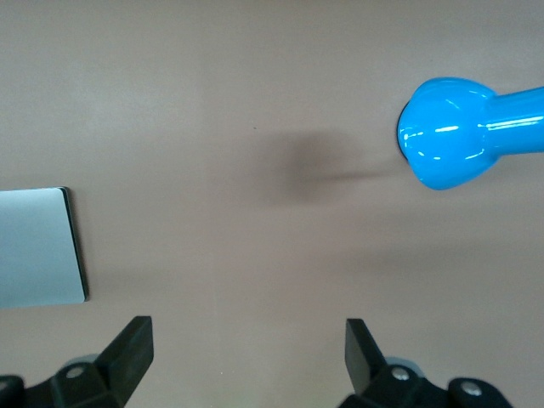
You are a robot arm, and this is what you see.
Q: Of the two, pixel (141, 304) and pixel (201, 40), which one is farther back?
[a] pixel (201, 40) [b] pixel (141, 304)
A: [b] pixel (141, 304)
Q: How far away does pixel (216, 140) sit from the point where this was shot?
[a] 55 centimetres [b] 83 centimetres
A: [a] 55 centimetres
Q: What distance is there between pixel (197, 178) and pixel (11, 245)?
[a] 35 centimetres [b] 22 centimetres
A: [a] 35 centimetres
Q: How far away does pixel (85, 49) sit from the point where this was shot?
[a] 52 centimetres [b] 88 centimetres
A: [a] 52 centimetres
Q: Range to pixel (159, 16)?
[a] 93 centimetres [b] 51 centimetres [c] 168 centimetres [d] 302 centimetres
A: [b] 51 centimetres
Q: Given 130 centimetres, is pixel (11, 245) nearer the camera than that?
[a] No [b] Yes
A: [b] Yes
